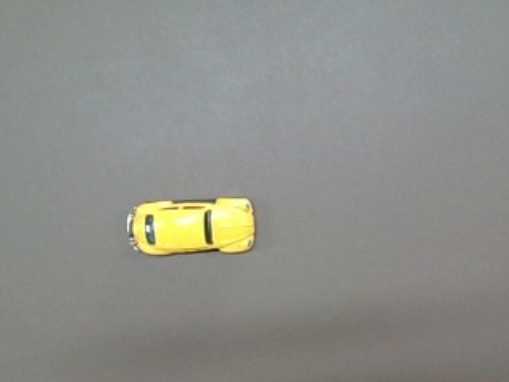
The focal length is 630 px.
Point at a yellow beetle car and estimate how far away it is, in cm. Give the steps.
Position in the image: (208, 223)
Edge pixels: (127, 229), (253, 224)
Apparent size = sqrt((253 - 127)^2 + (229 - 224)^2) = 126 px
Physical size ≈ 11.0 cm
Depth = focal length * physical size / apparent size = 630 * 11.0 / 126 = 55.0 cm
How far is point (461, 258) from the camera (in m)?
0.573
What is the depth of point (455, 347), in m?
0.587
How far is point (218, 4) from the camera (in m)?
0.531
